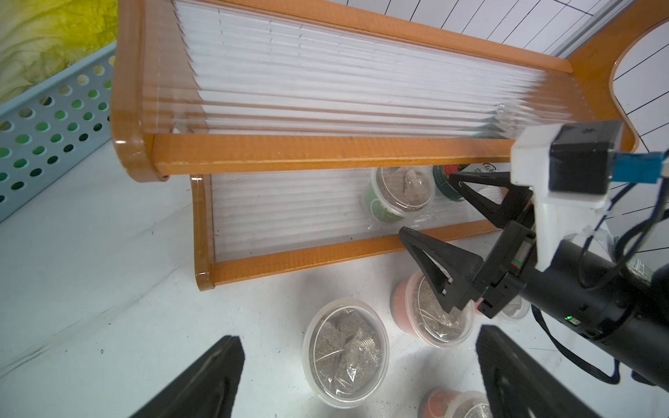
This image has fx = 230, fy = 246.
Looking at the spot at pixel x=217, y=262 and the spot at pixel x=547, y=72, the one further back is the spot at pixel x=547, y=72.
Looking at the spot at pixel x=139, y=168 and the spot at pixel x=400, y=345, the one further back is the spot at pixel x=400, y=345.
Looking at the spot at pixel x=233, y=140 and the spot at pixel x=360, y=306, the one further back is the spot at pixel x=360, y=306.
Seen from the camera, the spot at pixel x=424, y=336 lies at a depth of 24 cm.
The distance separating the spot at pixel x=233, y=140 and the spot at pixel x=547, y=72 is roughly 37 cm.
